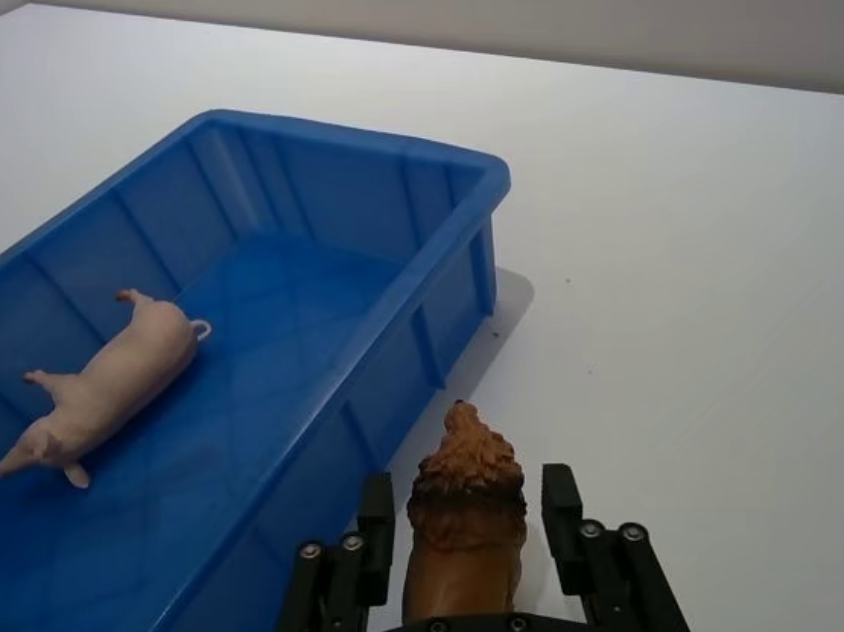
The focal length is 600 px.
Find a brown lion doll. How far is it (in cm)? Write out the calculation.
Position in the image: (464, 508)
Opposite edges: (407, 510), (523, 516)
Size in pixels = √((523 - 407)² + (516 - 510)²) = 116 px
True size ≈ 3.2 cm
Distance = focal length × true size / size in pixels = 600 × 3.2 / 116 = 16.6 cm
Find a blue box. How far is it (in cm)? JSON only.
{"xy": [329, 246], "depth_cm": 32.7}
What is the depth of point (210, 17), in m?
0.589
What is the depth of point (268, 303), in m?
0.305
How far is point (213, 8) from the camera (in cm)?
58.0
